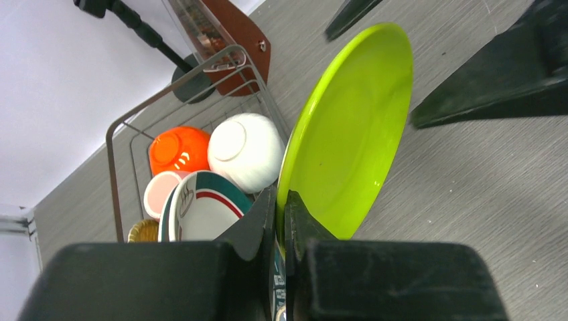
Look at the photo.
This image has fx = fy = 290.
Tell me the distance from the viewpoint to the table at pixel [469, 200]. (Unit: inches) Digits only.
Answer: 13
i need the depth for the point at [292, 116]
(Unit: inches) Digits only.
Answer: 18
Where along the depth axis is the orange bowl at pixel [177, 148], counting from the camera? (Unit: inches) Digits only.
Answer: 16
How much distance separates the camera from the point at [53, 95]? (Unit: inches) Digits only.
Answer: 20
Of the two, the point at [28, 251] and the point at [230, 17], which one is farther back?
Answer: point at [28, 251]
